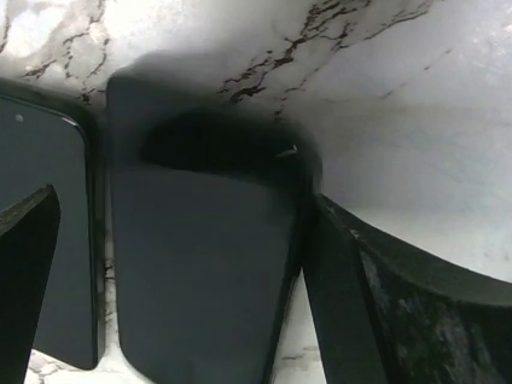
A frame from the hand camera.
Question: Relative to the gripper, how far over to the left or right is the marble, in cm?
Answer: right by 7cm

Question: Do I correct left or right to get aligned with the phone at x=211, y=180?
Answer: right

